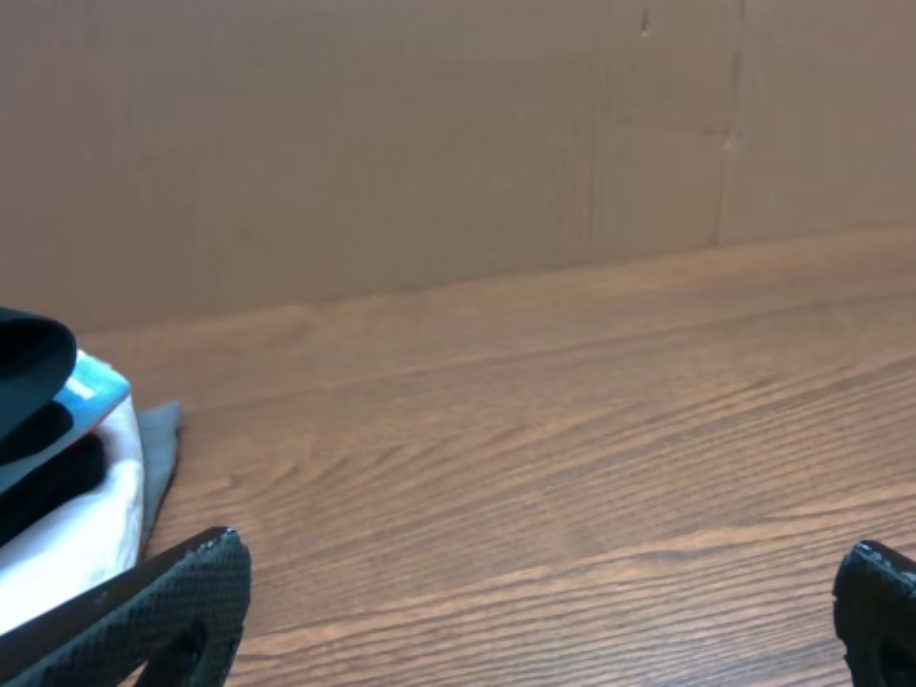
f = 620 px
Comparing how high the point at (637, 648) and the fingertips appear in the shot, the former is lower.
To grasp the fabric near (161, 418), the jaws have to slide left.
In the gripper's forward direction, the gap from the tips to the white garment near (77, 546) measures 13.1 cm.
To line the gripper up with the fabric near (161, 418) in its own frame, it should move 24.7 cm left and 14.3 cm down.
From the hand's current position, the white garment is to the left.
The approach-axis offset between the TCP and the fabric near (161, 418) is 26.1 cm.
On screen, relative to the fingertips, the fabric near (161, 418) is higher.
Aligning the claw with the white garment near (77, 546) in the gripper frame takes 20.5 cm left and 12.5 cm down.
